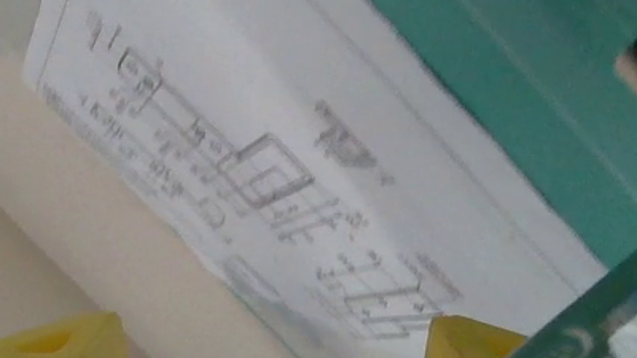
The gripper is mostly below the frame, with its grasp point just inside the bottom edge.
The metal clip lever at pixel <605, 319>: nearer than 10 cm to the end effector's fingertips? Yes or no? Yes.
